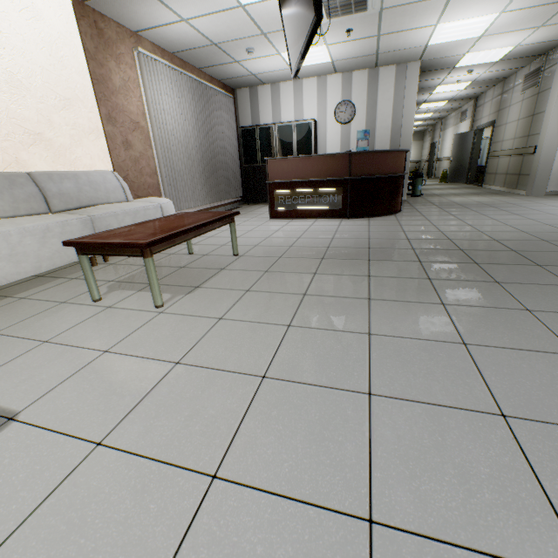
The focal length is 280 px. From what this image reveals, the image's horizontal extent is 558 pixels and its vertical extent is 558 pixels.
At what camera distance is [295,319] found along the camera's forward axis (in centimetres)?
190

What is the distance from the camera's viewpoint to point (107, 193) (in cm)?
411

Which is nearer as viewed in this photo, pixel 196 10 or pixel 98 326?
pixel 98 326

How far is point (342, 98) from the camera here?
7625mm

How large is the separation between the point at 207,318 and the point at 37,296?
180 cm

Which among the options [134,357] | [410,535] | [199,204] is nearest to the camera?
[410,535]

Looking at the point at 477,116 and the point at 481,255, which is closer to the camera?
the point at 481,255

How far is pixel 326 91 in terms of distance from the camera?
302 inches

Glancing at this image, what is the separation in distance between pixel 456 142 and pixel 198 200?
12.0 meters

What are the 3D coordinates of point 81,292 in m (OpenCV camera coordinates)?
(-1.83, 0.13, 2.59)

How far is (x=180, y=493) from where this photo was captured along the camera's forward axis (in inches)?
35.3

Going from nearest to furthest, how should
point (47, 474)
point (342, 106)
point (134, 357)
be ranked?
point (47, 474) < point (134, 357) < point (342, 106)

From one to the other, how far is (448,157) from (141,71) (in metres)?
15.2

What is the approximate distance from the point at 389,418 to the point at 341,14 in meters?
5.87

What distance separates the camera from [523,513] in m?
0.79

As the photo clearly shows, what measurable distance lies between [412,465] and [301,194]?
512 cm

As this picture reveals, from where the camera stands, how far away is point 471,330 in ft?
5.44

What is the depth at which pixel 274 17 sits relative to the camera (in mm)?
4555

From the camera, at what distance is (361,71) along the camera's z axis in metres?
7.29

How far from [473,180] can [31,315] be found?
14.5 meters

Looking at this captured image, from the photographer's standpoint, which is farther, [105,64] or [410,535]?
[105,64]

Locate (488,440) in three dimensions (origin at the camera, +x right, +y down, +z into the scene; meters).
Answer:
(0.75, 0.58, 1.00)

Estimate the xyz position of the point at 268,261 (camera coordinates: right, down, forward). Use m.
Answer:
(-0.11, -0.19, 3.15)
